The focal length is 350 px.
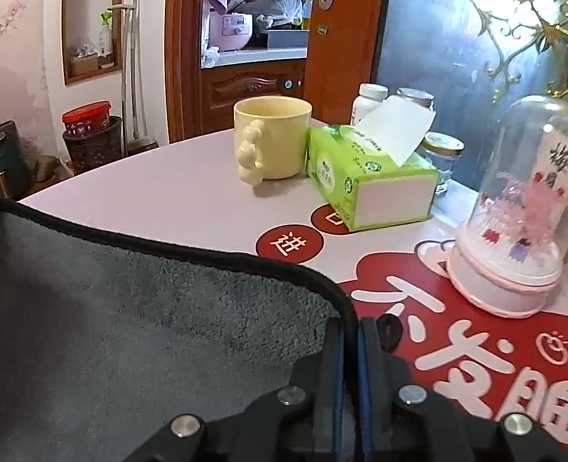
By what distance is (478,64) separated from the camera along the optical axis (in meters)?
0.390

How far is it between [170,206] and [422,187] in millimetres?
270

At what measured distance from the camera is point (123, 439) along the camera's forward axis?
0.135m

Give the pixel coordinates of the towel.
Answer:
(122,316)

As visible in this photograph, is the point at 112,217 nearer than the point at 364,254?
No

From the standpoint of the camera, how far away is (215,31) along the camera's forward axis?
1186 millimetres

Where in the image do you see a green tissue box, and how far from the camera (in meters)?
(366, 182), 0.303 meters

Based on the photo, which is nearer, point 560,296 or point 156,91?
point 560,296

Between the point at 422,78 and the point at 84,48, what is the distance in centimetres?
150.7

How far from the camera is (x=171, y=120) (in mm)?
1195

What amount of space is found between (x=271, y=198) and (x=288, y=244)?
0.083 m

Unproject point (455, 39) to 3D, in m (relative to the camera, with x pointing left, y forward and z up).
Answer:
(-0.238, 0.401, 0.287)

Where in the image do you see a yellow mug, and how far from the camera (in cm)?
(271, 137), 36.9 cm

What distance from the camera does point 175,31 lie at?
0.991m

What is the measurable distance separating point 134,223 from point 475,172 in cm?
45.0

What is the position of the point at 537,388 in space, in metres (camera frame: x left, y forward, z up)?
(-0.178, 0.179, -0.117)

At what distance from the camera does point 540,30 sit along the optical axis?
29.5cm

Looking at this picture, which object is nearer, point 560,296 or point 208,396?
point 208,396

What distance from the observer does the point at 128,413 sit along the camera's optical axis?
149mm

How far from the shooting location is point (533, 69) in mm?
331
